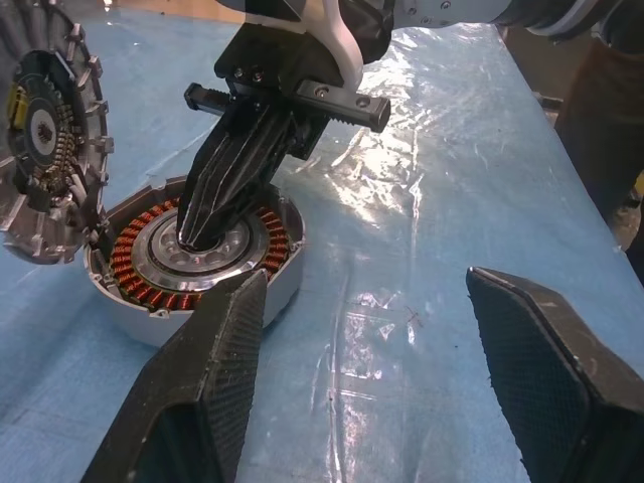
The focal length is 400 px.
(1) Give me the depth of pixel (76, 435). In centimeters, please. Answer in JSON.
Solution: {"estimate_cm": 13.8}
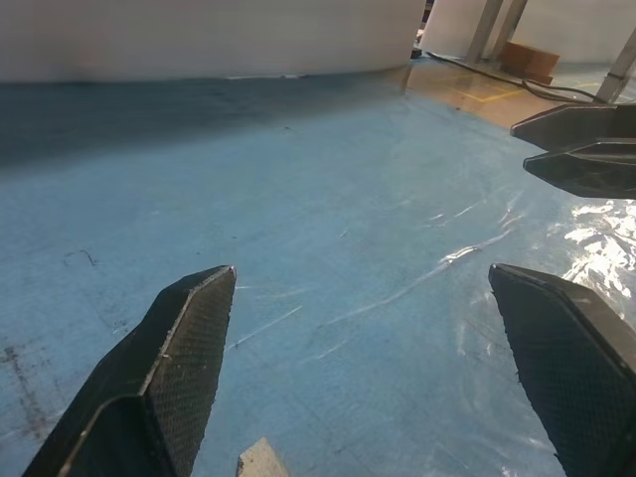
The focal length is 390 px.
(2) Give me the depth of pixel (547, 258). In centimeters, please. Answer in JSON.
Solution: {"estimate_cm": 30.5}
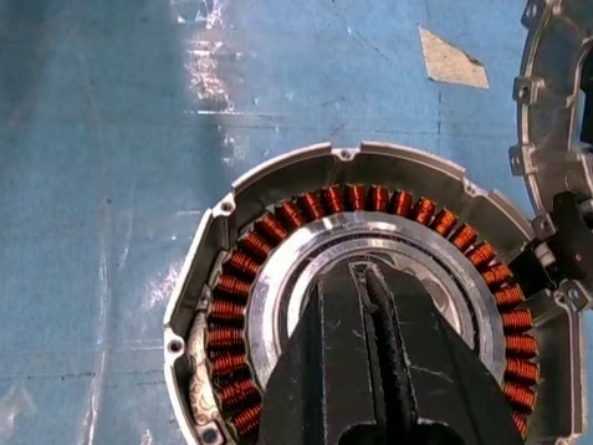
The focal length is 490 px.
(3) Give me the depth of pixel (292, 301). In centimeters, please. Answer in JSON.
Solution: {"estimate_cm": 10.9}
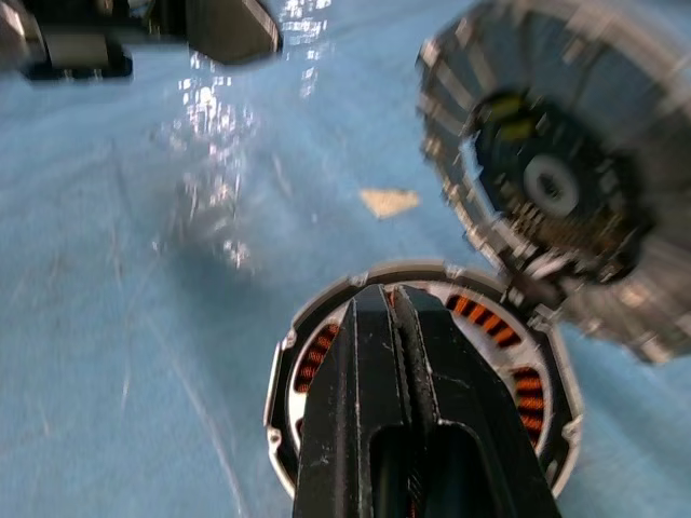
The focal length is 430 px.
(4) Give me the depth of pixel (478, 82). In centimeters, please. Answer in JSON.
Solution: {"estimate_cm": 10.2}
